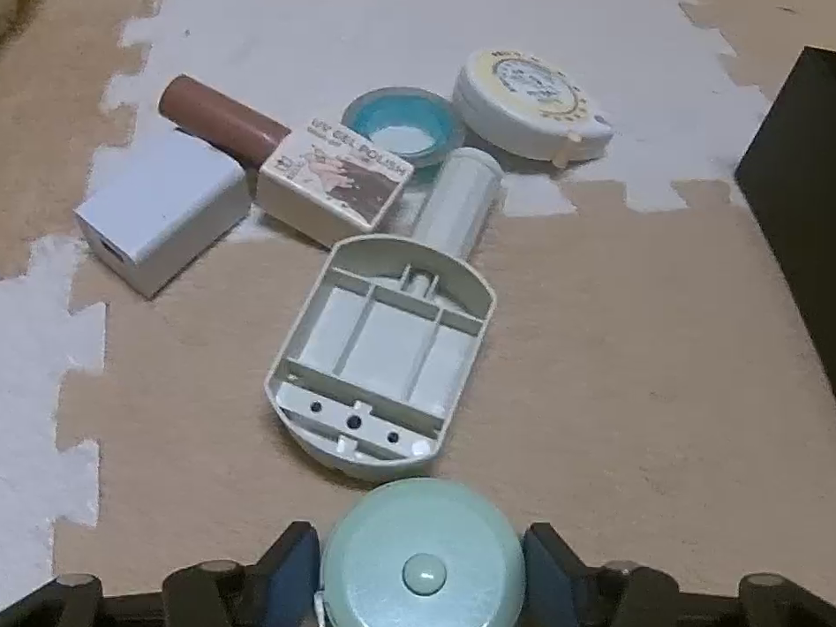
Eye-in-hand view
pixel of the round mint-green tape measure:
(423, 576)
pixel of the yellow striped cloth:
no yellow striped cloth in this image
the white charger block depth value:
18.2 cm
